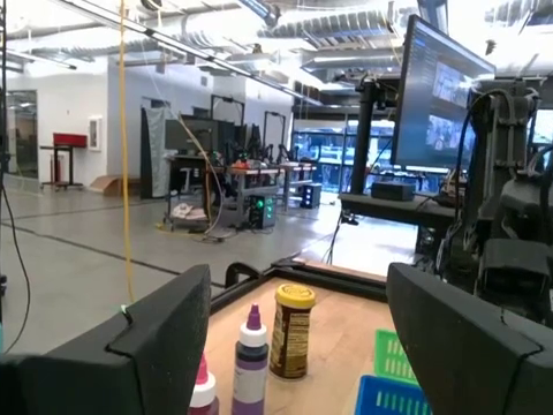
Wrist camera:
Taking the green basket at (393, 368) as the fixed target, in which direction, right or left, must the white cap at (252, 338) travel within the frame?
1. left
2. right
2

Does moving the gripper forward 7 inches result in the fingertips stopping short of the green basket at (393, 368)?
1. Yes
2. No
1

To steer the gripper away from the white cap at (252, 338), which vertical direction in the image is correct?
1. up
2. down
1

